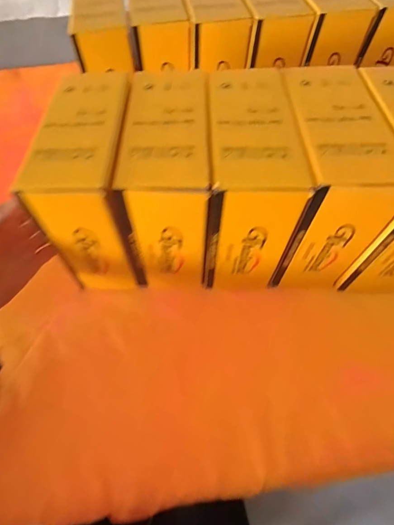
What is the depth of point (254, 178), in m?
0.33
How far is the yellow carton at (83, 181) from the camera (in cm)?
36.6
